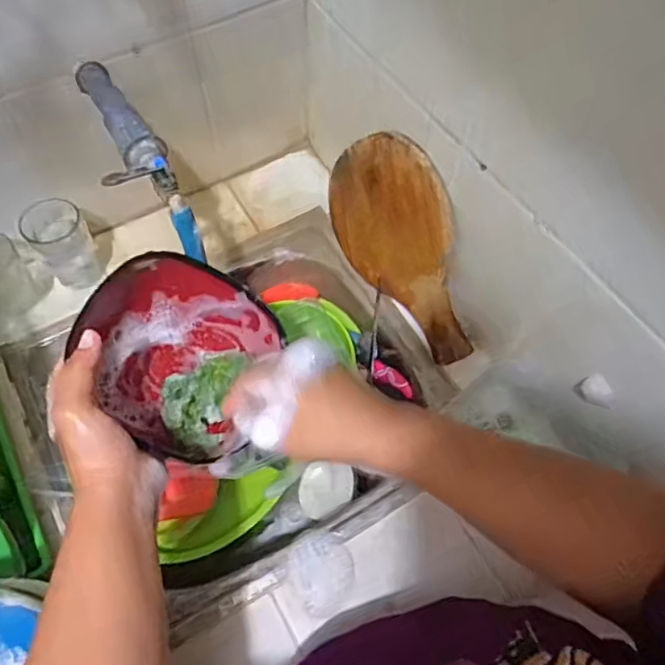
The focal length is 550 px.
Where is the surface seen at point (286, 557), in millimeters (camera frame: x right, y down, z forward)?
(-45, 224, 549)

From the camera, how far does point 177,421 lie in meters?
0.47

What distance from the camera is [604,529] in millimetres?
315

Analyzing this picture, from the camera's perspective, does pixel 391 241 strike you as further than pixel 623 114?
Yes

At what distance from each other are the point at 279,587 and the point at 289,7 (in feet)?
2.09

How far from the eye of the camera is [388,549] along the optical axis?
1.788ft

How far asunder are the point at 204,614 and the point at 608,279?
1.536ft

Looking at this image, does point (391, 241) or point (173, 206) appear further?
point (391, 241)

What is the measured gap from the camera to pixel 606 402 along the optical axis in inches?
20.06

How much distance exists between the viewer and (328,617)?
0.52m

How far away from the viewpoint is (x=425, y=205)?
0.57 meters

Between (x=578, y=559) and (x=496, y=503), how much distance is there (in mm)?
54

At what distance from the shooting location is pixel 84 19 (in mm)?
520

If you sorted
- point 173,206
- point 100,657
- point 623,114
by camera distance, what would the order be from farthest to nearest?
point 173,206
point 623,114
point 100,657

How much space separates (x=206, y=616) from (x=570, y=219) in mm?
482

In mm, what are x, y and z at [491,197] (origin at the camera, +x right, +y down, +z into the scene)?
(149, -126, 515)

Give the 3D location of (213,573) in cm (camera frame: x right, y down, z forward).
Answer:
(-13.2, 26.7, 61.2)

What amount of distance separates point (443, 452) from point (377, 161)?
14.61 inches

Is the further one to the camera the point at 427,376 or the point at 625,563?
the point at 427,376

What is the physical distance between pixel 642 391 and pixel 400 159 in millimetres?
320

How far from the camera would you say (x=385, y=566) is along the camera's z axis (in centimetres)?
53.8

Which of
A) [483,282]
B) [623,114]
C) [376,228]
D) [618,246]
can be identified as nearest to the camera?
[623,114]

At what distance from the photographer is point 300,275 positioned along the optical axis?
742mm
